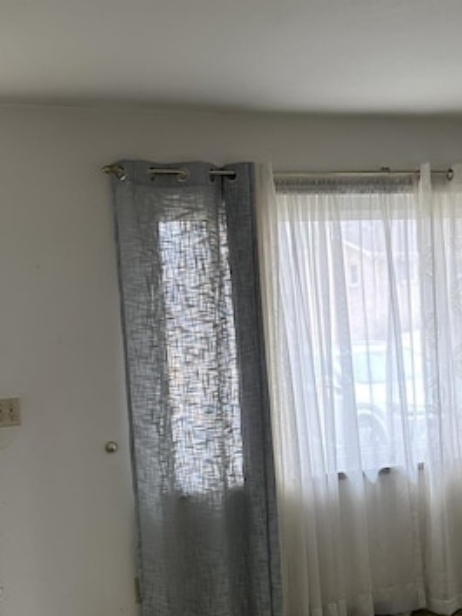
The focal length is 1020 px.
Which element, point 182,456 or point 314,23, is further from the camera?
point 182,456

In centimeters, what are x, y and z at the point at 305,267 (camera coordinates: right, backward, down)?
(34, -465, -18)

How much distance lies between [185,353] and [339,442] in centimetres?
89

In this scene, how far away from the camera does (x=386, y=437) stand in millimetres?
4791

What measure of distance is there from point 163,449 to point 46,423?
50 centimetres

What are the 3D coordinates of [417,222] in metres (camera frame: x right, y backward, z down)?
(0.89, -4.90, -0.40)

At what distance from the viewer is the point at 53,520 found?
13.9 ft

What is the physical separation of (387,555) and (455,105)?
2.13 metres

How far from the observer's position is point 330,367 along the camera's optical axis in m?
4.67

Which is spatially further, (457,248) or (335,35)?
(457,248)

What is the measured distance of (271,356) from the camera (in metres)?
4.56

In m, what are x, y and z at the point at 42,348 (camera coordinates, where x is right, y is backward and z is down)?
(-0.79, -4.29, 0.17)

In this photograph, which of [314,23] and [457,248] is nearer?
[314,23]

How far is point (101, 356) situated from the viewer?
4385 millimetres

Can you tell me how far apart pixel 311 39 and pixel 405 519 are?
2411 millimetres

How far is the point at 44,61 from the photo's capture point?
361 centimetres

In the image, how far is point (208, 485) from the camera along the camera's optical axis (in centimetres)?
434

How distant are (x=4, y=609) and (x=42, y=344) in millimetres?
1103

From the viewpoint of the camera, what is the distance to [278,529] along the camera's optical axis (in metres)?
4.38

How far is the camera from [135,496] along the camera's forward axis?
4339 millimetres

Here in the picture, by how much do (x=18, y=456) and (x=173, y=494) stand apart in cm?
66
